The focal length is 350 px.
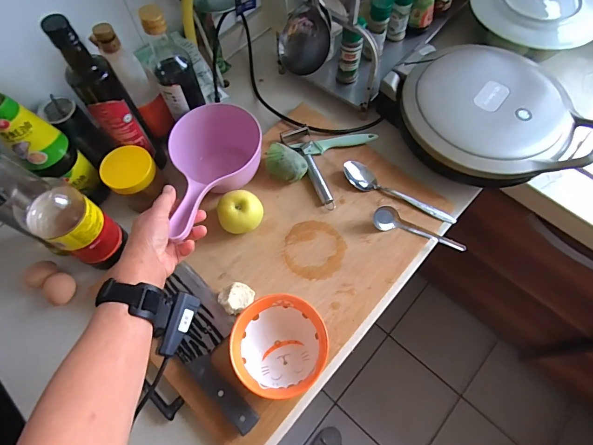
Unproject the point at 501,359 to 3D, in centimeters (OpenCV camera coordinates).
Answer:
(64.5, 42.9, 110.4)

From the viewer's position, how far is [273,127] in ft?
2.200

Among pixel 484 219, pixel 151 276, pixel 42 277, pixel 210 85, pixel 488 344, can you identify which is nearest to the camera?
pixel 151 276

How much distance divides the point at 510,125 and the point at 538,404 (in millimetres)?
943

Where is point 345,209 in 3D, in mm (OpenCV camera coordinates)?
(82, -22, 590)

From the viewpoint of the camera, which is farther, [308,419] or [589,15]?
[308,419]

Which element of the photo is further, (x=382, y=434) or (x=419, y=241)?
(x=382, y=434)

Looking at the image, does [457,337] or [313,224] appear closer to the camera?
[313,224]

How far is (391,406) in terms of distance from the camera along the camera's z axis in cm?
116.2

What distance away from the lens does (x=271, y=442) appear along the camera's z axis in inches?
18.50

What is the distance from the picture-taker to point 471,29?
0.780 m

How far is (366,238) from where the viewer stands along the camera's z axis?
0.567 meters

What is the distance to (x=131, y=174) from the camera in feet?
1.816

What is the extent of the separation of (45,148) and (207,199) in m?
0.235

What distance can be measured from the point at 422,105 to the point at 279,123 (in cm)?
25.9

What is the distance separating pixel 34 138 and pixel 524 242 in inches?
36.00

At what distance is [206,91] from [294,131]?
0.191m

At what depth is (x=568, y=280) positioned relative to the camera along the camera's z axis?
2.464ft

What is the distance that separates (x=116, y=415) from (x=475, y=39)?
0.919 meters

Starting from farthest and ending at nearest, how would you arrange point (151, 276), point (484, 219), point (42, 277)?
point (484, 219) → point (42, 277) → point (151, 276)

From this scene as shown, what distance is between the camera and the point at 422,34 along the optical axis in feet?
2.481

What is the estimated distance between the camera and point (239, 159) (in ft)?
2.121

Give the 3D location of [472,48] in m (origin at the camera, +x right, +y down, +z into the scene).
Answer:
(0.333, -0.329, 0.665)
